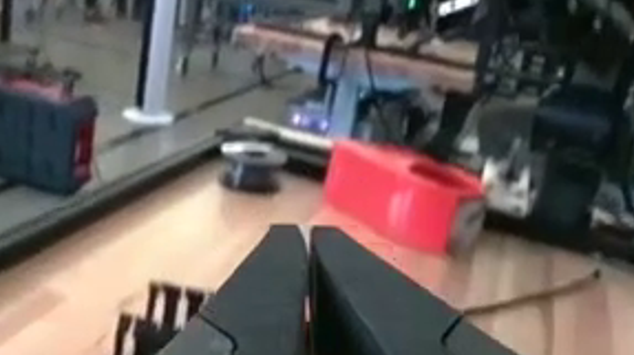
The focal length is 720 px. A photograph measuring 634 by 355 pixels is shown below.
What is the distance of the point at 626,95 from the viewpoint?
2.211 feet

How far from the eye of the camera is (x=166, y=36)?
11.974 feet

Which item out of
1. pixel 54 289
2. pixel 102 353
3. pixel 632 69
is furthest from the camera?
pixel 632 69

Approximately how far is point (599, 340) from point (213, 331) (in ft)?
1.81

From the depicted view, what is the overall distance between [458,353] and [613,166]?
68.6 cm

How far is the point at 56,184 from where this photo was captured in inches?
115.22

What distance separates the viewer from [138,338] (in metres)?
0.40

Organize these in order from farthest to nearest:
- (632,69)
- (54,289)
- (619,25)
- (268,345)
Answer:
(632,69)
(619,25)
(54,289)
(268,345)

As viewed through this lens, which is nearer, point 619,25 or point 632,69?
point 619,25

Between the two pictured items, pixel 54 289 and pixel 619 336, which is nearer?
pixel 54 289

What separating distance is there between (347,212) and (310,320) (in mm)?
636

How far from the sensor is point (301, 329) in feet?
0.24

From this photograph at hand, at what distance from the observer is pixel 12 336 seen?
425 mm

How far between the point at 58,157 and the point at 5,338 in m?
2.64

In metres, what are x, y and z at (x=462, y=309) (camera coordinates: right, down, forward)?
(0.111, 0.102, 0.577)

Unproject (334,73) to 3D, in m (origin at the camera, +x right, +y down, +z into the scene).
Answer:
(0.051, -0.333, 2.293)

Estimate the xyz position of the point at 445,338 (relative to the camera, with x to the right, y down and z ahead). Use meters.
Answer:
(0.012, 0.015, 0.071)

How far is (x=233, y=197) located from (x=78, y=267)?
0.719 feet

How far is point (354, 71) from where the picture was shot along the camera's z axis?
227.1 cm

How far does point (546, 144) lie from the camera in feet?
2.37

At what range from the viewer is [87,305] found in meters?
0.48

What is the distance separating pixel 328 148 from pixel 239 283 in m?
0.77
